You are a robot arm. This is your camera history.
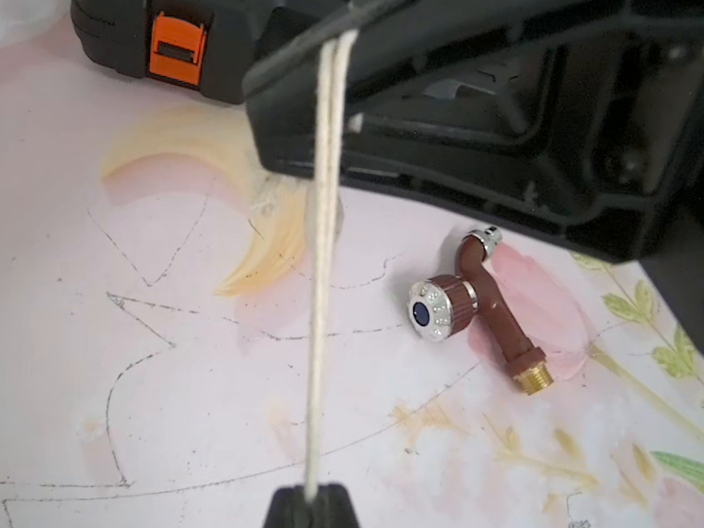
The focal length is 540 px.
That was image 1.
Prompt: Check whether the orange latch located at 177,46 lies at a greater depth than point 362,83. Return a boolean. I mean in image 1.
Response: true

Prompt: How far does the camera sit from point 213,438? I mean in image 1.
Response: 31.0 centimeters

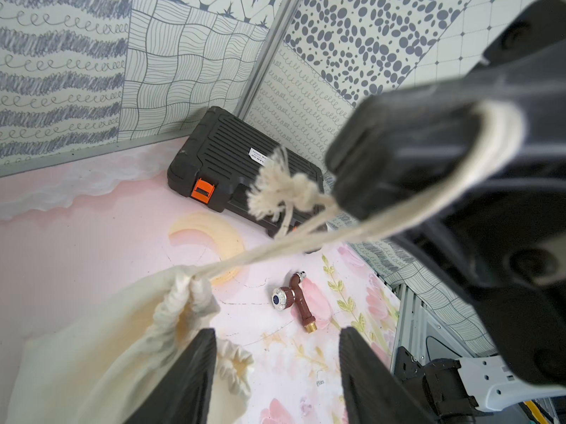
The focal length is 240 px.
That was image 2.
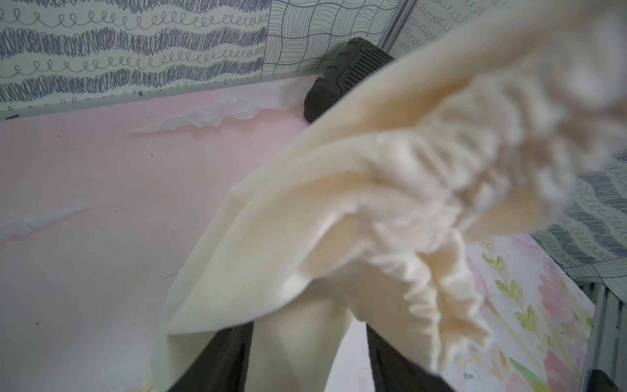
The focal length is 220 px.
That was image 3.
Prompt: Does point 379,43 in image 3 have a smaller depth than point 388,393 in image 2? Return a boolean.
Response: false

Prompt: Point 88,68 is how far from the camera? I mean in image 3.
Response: 31.7 centimeters

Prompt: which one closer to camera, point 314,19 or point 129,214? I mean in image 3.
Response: point 129,214

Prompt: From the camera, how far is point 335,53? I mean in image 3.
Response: 57.6 centimeters

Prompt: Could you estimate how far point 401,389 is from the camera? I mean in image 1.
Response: 36.5 centimeters

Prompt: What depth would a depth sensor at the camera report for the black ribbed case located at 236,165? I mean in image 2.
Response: 52.8 centimeters

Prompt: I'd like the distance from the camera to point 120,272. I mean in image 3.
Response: 24.1 centimeters

